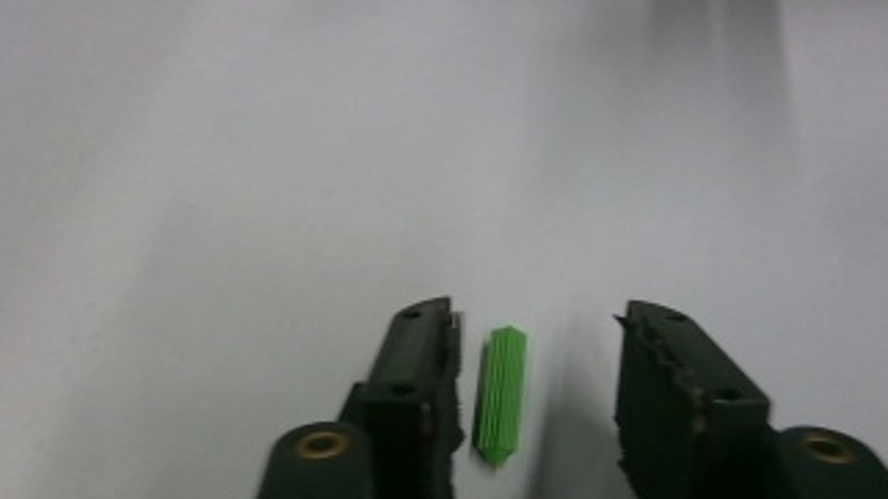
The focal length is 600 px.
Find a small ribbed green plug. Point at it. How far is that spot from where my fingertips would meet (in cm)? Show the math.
Where the fingertips would meet: pixel (533, 371), depth ≈ 11.4 cm
Small ribbed green plug: pixel (500, 395), depth ≈ 11.1 cm
Ahead = object depth − fingertip depth = 11.1 − 11.4 = -0.3 cm
Right of the fingertips ≈ -0.6 cm
Down from the fingertips ≈ 0.4 cm
Total distance = √(ahead² + right² + down²) = √((-0.3)² + (-0.6)² + 0.4²) = 0.8 cm
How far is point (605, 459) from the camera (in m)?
0.111
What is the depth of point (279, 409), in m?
0.110
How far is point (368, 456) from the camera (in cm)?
6.7
